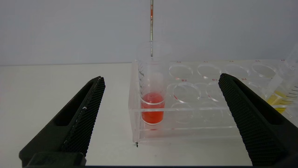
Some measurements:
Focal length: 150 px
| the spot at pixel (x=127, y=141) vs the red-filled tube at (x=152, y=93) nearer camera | the red-filled tube at (x=152, y=93) |
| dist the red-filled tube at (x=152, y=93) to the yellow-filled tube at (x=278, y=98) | 0.142 m |
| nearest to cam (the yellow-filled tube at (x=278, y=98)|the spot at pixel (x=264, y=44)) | the yellow-filled tube at (x=278, y=98) |
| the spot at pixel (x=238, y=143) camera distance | 0.196 m |
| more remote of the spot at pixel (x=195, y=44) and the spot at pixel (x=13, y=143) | the spot at pixel (x=195, y=44) |
